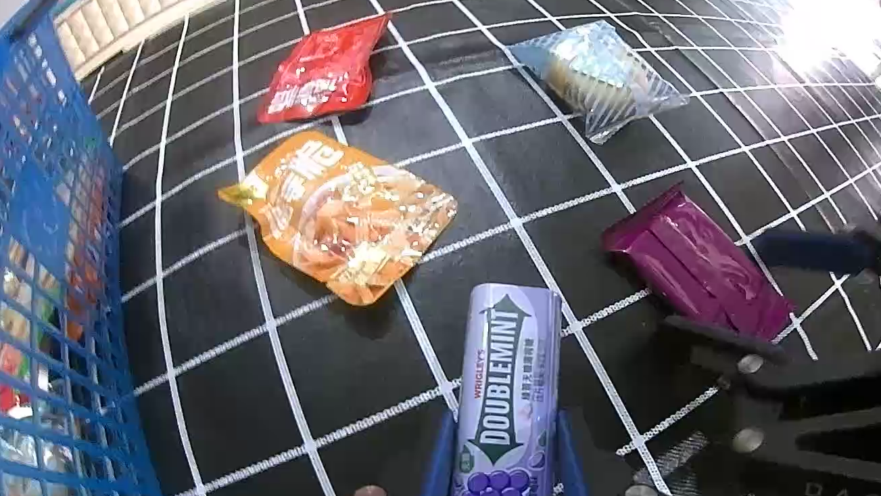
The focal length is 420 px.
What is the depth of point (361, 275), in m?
0.130
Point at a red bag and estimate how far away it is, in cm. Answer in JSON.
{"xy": [325, 76], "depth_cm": 16.4}
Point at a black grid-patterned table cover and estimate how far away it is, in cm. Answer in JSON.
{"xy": [276, 394], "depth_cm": 11.8}
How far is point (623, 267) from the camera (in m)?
0.148
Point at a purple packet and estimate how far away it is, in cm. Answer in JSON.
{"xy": [674, 244], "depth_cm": 14.5}
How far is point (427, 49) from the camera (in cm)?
18.7
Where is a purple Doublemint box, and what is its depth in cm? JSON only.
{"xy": [502, 480], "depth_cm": 10.0}
